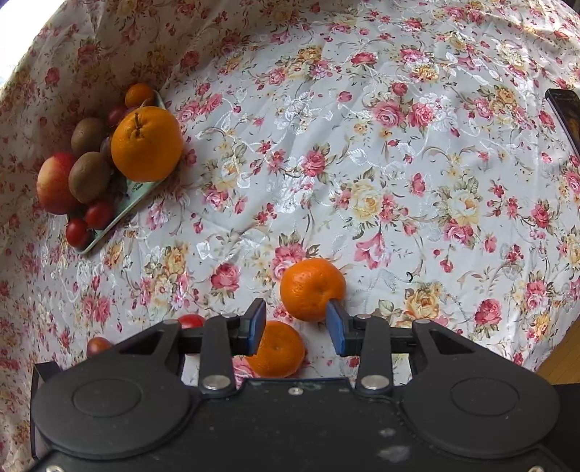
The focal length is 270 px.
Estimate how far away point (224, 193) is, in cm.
22.2
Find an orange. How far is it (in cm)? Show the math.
Pixel: (311, 282)
Opposite edges: (288, 312), (332, 264)
Size in the image = √((332 - 288)² + (312 - 264)²) = 65 px
Actual size ≈ 4.2 cm
Distance = focal length · actual size / size in the image = 270 · 4.2 / 65 = 17.4 cm
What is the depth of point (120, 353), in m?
0.061
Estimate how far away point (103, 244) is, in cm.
24.1
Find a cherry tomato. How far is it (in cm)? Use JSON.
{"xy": [77, 235], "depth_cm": 22.5}
